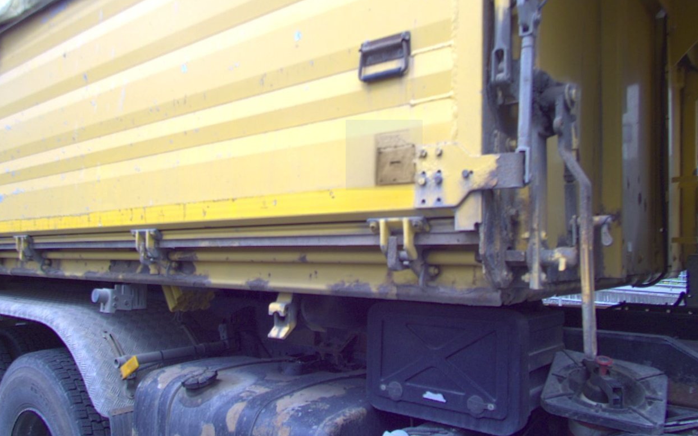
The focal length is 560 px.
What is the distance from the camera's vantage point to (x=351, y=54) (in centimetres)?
135

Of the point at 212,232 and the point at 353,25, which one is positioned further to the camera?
the point at 212,232

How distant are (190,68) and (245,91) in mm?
175

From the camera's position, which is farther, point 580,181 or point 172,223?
point 172,223

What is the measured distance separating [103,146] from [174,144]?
0.29m

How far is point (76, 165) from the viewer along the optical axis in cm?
191

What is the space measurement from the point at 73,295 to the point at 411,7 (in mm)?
2191

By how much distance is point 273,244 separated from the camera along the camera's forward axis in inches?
60.3

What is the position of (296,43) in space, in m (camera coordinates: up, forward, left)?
(0.43, 1.44, 0.14)

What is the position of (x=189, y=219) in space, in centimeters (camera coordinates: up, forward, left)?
(0, 160, 46)

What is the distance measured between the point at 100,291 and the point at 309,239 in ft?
5.96

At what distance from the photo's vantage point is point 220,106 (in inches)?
73.0

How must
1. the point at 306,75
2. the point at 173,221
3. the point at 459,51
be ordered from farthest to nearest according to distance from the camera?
the point at 173,221 → the point at 306,75 → the point at 459,51

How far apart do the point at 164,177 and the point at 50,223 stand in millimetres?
742

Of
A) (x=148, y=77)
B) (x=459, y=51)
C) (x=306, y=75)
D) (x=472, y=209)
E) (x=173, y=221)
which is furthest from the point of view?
(x=173, y=221)

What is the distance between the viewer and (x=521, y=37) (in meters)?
1.07

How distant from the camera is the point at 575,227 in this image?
1.04 m

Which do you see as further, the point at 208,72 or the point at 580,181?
the point at 208,72

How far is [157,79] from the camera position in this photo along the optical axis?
63.1 inches

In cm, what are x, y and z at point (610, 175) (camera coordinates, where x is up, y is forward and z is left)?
(9, 123, -55)

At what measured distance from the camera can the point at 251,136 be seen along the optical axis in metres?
1.85

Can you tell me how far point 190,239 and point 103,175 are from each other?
1.30 feet

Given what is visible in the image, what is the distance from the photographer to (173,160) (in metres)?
1.88
